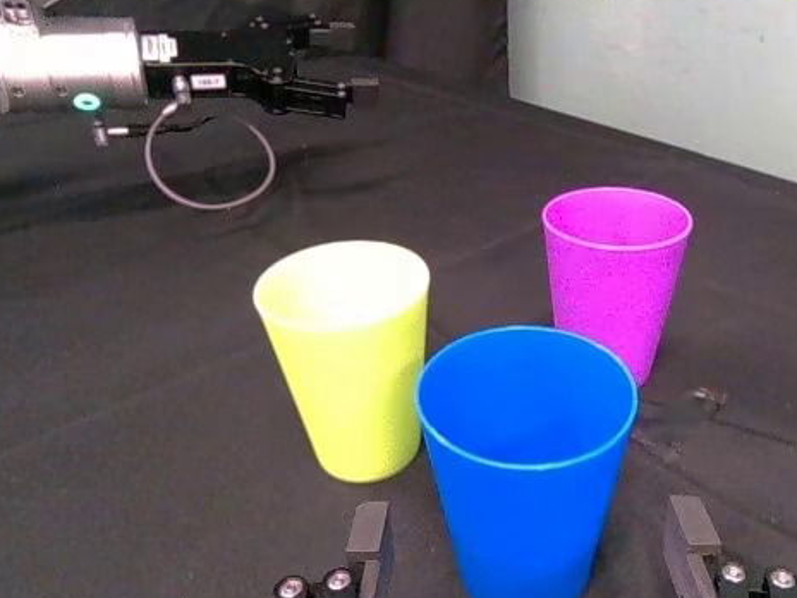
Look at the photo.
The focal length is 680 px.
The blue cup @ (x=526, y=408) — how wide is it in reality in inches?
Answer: 2.1 inches
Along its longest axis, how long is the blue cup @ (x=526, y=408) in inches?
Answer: 3.6 inches
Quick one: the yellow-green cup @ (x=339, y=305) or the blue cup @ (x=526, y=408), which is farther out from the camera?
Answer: the yellow-green cup
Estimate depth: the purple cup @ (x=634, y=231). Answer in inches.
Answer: 12.7 inches
